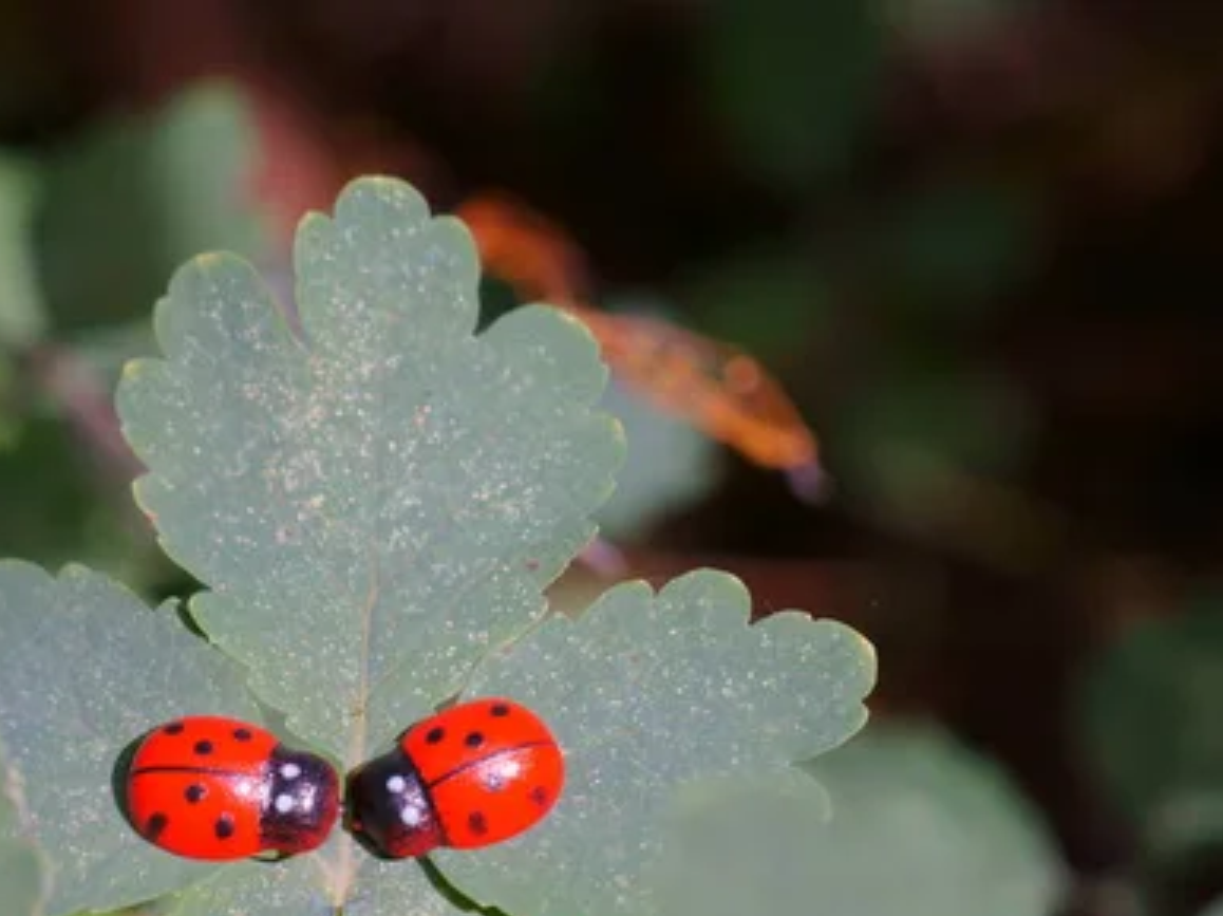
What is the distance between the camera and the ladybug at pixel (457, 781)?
13.6 cm.

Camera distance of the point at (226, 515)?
13.9 cm.

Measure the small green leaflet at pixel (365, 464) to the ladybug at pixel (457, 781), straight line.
1.6 cm.

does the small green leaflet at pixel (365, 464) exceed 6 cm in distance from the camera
Yes.

